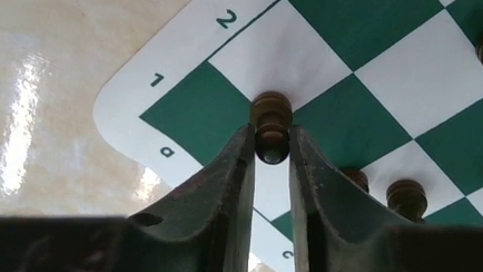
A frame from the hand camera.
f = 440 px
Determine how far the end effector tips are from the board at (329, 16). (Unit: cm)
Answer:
4.4
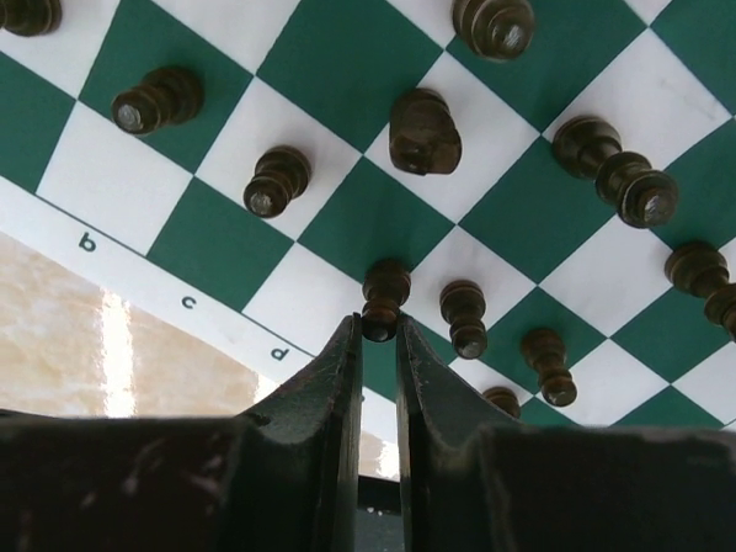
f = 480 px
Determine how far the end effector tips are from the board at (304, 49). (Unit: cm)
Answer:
8.2
